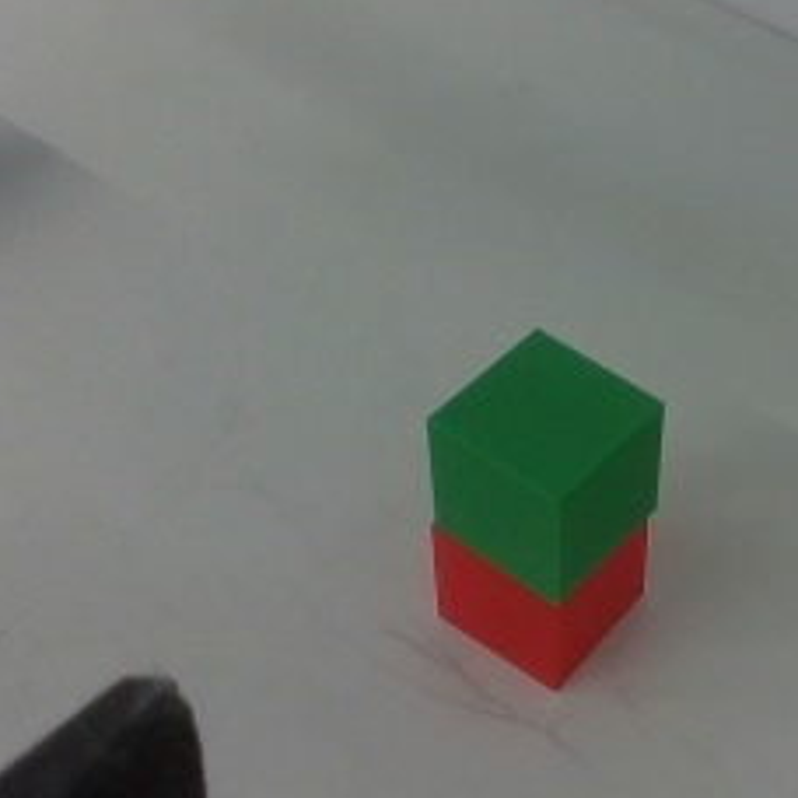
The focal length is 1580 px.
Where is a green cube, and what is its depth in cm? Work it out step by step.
Location: (551, 428)
Edges: (466, 540), (624, 381)
Span in the image = √((624 − 466)² + (540 − 381)²) = 224 px
Physical span ≈ 6.9 cm
Depth = focal length × physical span ÷ span in the image = 1580 × 6.9 ÷ 224 = 48.7 cm
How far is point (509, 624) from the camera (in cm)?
50.4
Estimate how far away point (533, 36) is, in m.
0.757
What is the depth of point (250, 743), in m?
0.499
